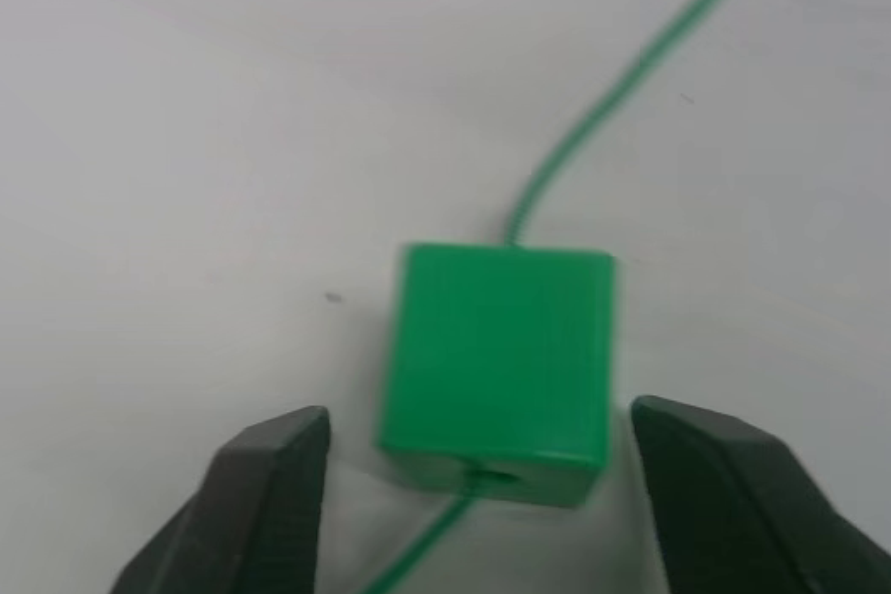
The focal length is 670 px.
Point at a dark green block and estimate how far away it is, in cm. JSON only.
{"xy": [501, 370], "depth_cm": 8.5}
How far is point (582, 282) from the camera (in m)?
0.09
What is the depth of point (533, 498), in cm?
9.6
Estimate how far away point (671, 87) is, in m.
0.12
